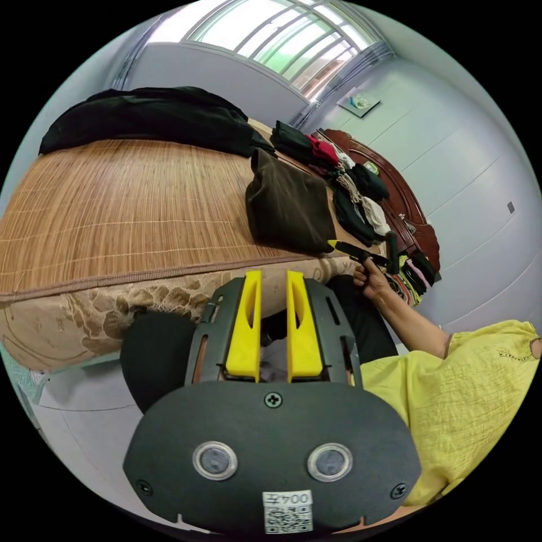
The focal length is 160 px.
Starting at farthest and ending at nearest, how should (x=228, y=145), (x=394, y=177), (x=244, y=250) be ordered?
(x=394, y=177), (x=228, y=145), (x=244, y=250)

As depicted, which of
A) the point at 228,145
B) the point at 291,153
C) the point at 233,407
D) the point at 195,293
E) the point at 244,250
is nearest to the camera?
the point at 233,407

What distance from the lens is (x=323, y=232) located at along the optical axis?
1.524 feet

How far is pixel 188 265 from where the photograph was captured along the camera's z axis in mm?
247

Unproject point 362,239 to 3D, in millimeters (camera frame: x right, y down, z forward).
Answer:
(585, -245, 931)

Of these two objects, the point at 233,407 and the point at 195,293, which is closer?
the point at 233,407

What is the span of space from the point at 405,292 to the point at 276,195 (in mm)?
1366

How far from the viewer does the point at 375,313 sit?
0.418 meters

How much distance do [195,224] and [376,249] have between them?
4.365 feet

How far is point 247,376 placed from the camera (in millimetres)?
61

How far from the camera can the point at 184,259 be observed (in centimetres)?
24.8

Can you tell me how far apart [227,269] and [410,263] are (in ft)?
4.727

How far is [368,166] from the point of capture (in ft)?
4.592

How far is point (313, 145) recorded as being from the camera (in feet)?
3.264

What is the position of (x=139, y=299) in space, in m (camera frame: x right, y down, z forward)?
(-0.198, 0.034, 0.186)

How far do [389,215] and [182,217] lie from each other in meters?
1.771

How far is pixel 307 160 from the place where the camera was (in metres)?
1.072

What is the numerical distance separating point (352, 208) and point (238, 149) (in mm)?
855

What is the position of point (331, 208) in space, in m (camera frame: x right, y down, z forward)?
(0.358, -0.415, 0.887)

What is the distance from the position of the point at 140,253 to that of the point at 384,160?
2.317 m

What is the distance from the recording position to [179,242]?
256 millimetres

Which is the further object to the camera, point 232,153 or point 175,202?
point 232,153

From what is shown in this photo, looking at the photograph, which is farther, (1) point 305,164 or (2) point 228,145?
(1) point 305,164
